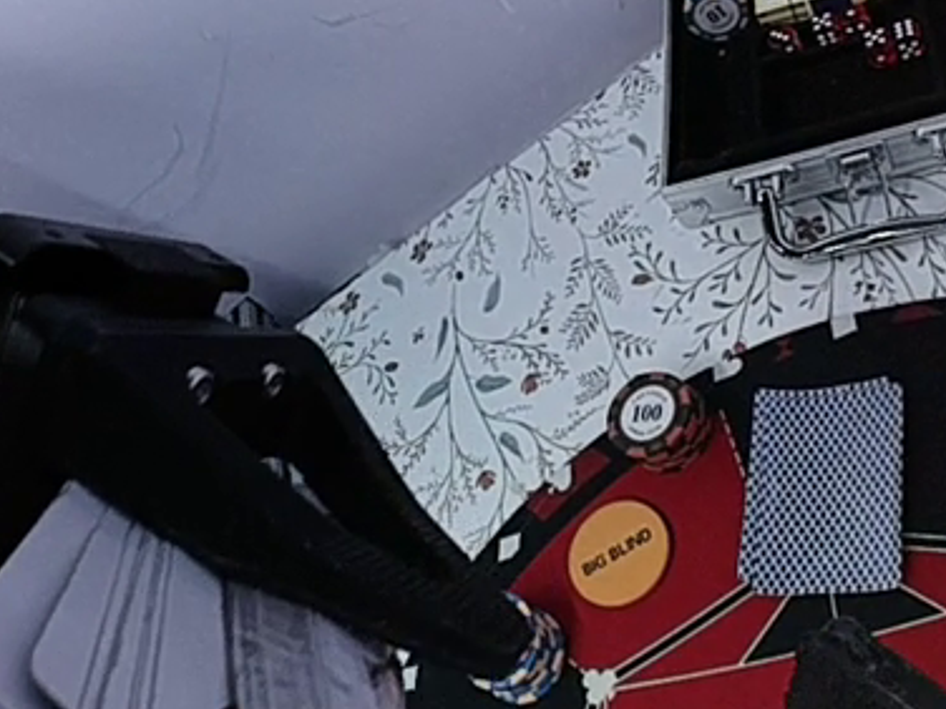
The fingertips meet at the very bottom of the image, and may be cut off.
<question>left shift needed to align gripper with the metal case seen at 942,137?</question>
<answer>No.</answer>
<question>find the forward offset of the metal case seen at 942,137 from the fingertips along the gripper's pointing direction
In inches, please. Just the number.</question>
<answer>10.3</answer>
